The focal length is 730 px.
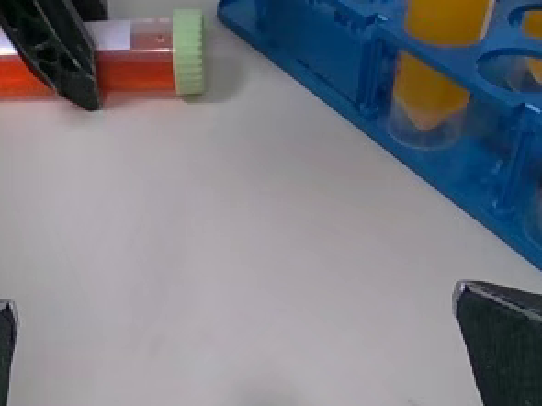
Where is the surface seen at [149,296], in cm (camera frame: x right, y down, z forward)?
(-3.6, 2.8, 21.4)

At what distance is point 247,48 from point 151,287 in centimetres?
16.0

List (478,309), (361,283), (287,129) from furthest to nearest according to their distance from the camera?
1. (287,129)
2. (361,283)
3. (478,309)

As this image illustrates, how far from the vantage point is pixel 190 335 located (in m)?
0.203

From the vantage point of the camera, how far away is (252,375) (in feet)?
0.633

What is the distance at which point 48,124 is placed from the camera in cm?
28.6

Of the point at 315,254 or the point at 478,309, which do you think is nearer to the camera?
the point at 478,309

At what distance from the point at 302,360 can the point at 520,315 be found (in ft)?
0.378

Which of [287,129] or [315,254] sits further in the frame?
[287,129]

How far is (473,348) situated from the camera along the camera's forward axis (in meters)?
0.102

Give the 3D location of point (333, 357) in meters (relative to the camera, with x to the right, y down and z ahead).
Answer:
(0.017, 0.042, 0.200)

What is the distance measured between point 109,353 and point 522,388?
0.132 m

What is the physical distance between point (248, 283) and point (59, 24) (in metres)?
0.128

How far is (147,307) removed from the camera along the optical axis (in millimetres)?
210

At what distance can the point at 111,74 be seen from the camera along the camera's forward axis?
29.7 centimetres

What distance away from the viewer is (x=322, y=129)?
11.59 inches

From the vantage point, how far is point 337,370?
0.196 metres

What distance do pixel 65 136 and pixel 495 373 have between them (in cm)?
21.9

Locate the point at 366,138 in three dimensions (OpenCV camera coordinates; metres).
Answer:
(0.036, -0.024, 0.292)

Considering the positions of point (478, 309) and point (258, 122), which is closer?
point (478, 309)

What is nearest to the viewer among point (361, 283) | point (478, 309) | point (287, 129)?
point (478, 309)

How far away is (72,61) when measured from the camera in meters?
0.280

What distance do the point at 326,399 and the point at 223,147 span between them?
0.395 feet
